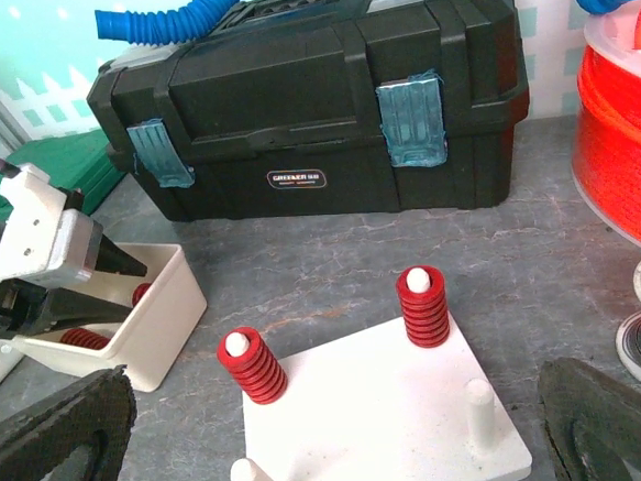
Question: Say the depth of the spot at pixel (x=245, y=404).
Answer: Around 294 millimetres.

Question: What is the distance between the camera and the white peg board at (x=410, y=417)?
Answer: Roughly 258 millimetres from the viewpoint.

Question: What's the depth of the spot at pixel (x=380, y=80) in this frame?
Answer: Approximately 313 millimetres.

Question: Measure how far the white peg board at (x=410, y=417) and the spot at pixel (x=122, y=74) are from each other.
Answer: About 384 millimetres apart.

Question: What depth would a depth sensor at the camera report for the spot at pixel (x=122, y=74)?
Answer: It's roughly 399 millimetres from the lens.

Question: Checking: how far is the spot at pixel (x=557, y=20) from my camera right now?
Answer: 425 millimetres.

